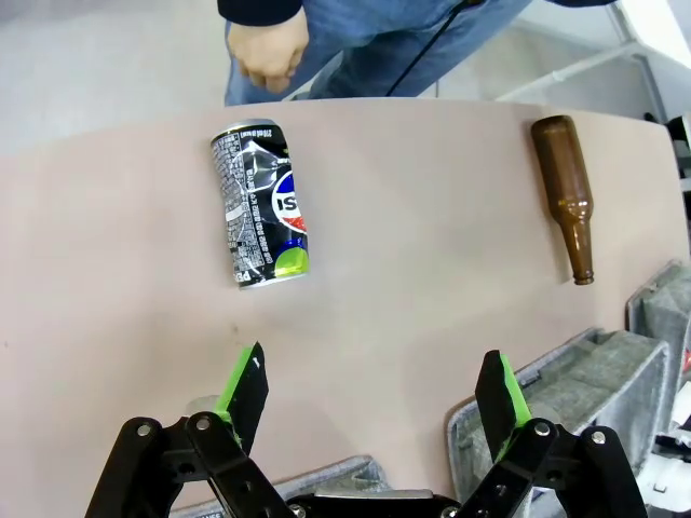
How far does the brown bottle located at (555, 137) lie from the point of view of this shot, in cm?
It's 41.7 cm away.
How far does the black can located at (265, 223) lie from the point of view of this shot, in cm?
It's 27.2 cm away.
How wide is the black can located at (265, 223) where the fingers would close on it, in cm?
roughly 5.3 cm
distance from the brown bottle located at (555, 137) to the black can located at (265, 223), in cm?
~36.9 cm
